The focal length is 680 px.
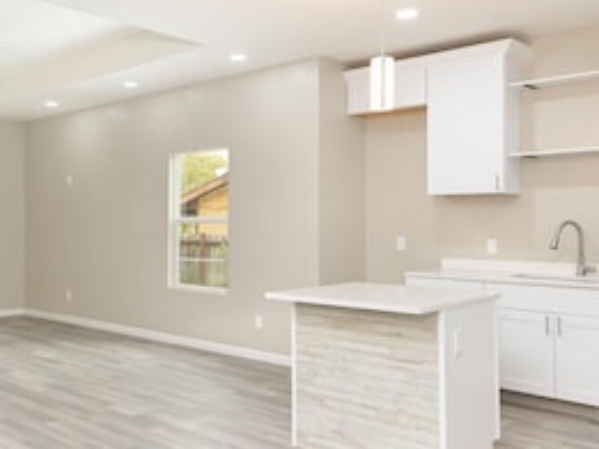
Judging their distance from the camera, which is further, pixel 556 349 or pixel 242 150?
pixel 242 150

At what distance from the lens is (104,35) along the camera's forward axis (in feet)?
19.9

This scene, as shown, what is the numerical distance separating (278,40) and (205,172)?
2.01 metres

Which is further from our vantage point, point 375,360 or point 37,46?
point 37,46

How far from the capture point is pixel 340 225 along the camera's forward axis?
19.8 ft

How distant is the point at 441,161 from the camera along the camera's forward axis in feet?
18.2

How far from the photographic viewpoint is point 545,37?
536 cm

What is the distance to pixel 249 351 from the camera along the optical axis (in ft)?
20.7

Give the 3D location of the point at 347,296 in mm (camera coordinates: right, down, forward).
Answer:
(242, 385, 3705)

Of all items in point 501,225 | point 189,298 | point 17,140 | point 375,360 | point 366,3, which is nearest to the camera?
point 375,360

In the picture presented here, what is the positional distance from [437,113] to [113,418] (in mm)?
3388

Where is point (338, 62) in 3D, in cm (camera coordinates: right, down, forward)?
(32, -145, 607)

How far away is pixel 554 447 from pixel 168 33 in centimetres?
377

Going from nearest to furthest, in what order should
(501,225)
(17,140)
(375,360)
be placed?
(375,360), (501,225), (17,140)

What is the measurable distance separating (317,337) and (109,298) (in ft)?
15.1

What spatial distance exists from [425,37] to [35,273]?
6.02m

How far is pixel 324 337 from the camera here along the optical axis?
3.78 metres

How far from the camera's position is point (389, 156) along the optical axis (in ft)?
20.4

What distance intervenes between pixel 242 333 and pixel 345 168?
1820 mm

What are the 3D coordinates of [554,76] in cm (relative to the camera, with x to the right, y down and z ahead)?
(188, -111, 526)

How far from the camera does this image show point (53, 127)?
8.46 meters

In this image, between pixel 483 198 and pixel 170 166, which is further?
pixel 170 166

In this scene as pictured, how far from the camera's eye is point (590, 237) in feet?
17.0
